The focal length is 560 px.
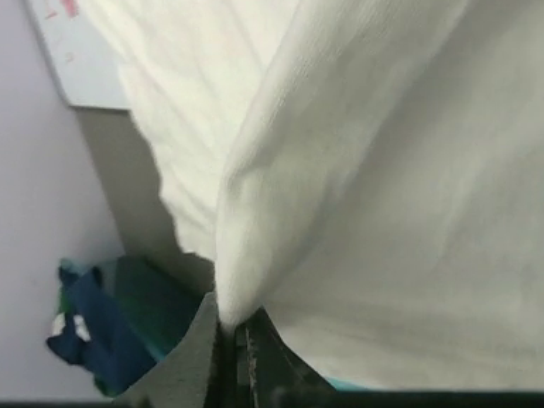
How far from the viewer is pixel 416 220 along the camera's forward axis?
0.175 m

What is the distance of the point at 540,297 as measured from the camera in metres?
0.179

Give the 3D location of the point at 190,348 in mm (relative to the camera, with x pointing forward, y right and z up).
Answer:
(102, -15, -27)

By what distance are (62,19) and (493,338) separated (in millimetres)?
439

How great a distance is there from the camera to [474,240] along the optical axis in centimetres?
17.6

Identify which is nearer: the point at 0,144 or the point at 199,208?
the point at 199,208

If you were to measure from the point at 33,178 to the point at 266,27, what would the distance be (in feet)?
1.430

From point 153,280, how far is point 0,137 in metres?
0.226

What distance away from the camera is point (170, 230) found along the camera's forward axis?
48.1 cm

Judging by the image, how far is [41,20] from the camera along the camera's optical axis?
53.6 cm

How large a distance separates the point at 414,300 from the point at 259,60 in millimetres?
139

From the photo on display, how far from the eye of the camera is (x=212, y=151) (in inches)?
13.50

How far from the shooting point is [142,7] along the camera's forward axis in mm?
341

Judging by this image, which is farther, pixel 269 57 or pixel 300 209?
pixel 269 57

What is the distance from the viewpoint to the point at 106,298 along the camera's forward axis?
0.404 meters

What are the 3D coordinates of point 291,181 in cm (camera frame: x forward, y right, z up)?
(13.6, 0.5, 0.5)

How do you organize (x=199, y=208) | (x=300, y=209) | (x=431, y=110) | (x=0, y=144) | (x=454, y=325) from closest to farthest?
1. (x=300, y=209)
2. (x=431, y=110)
3. (x=454, y=325)
4. (x=199, y=208)
5. (x=0, y=144)

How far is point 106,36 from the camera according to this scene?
406 mm

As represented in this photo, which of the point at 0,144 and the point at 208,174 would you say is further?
the point at 0,144

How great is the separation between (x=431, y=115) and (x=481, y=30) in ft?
0.082

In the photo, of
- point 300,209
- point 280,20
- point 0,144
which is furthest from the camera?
point 0,144

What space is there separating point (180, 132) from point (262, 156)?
9.75 inches

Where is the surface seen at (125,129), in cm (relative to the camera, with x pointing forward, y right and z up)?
(47.1, -12.5, 6.3)
